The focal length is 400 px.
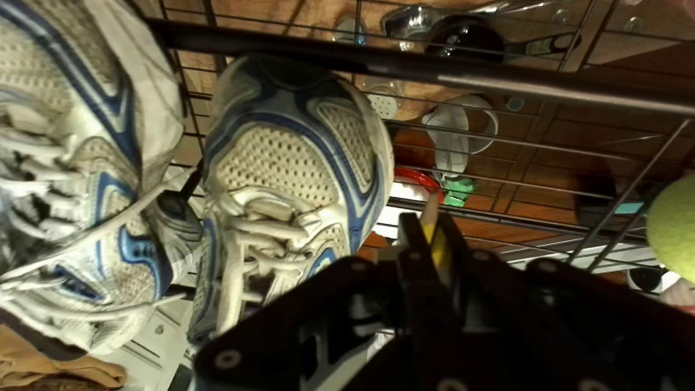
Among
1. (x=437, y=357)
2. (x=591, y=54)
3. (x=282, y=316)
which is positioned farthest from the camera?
(x=591, y=54)

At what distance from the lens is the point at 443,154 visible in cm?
49.9

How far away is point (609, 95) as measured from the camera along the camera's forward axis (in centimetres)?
19.3

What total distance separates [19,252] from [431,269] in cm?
22.2

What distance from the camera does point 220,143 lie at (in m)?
0.185

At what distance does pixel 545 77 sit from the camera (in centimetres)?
19.4

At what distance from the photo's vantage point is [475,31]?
46.7 centimetres

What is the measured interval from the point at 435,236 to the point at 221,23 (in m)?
0.470

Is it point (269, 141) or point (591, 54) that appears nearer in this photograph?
point (269, 141)

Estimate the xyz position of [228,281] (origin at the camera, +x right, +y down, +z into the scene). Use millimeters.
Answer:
(-68, 47, 223)

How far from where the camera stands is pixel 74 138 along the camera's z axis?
183 mm

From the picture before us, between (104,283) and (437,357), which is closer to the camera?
(437,357)

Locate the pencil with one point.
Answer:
(429, 231)

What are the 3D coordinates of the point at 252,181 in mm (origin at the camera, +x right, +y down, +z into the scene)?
(-47, -7, 193)

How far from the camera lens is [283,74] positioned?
0.174 meters

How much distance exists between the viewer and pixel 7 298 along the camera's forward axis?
202 millimetres

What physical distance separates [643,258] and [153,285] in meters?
0.781
